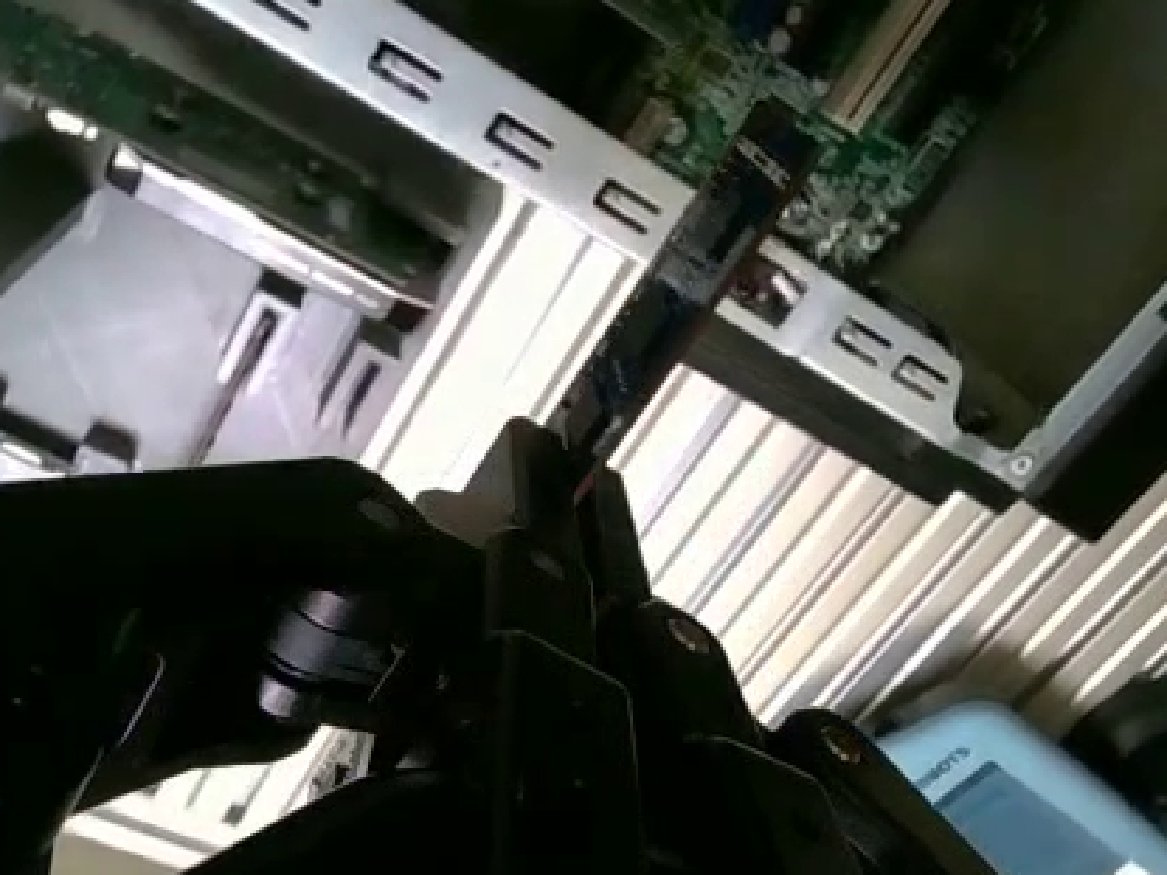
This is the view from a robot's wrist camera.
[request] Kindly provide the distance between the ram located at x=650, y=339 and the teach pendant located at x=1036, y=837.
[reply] ~42.6 cm.
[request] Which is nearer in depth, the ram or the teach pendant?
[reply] The ram.
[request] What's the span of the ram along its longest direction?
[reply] ~5.0 cm.
